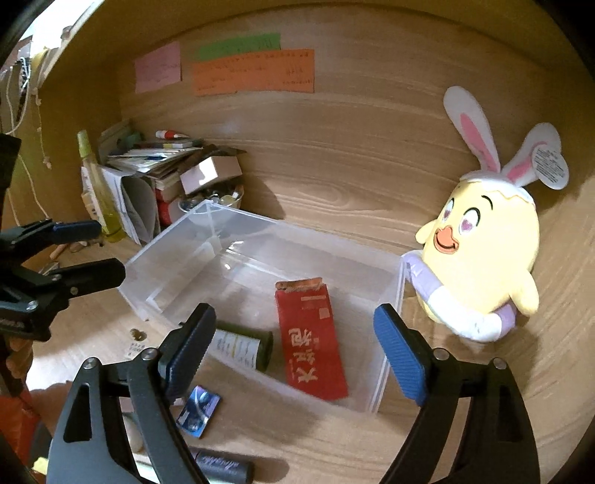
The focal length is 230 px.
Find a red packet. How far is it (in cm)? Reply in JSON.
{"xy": [312, 343], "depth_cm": 20.9}
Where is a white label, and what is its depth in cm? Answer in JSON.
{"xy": [243, 348], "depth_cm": 17.1}
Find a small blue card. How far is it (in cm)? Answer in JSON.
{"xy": [199, 410], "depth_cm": 15.6}
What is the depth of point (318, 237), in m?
0.241
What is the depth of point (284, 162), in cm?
33.2
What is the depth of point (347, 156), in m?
0.291
